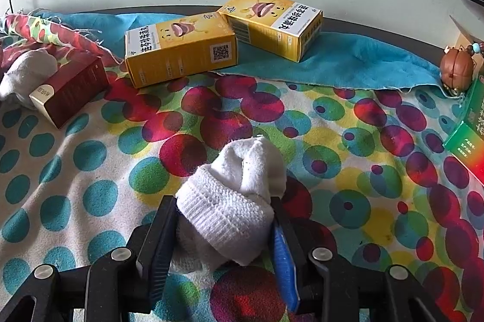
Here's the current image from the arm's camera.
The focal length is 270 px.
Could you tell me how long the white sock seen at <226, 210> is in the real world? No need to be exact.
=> 6 centimeters
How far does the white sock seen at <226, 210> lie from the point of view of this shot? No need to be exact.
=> 10 centimeters
